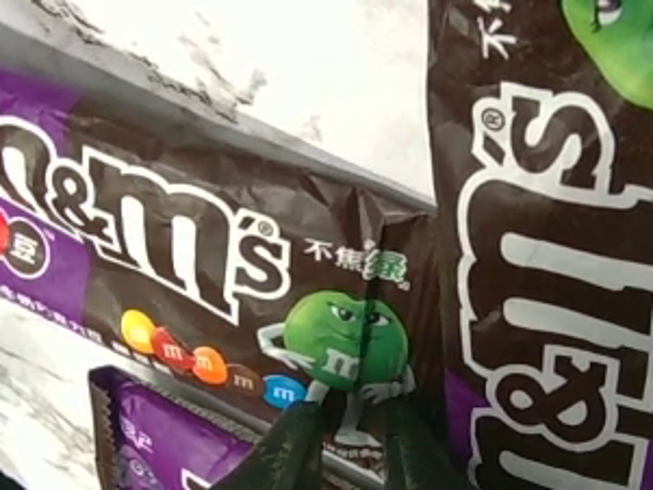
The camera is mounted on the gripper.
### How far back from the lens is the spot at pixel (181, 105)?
5.7 inches

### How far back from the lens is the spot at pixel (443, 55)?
3.4 inches

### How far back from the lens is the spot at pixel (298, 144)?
5.2 inches

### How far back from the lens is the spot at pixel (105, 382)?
7.3 inches

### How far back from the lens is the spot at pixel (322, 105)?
4.9 inches

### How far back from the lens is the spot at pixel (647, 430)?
3.7 inches

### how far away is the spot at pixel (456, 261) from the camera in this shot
3.8 inches

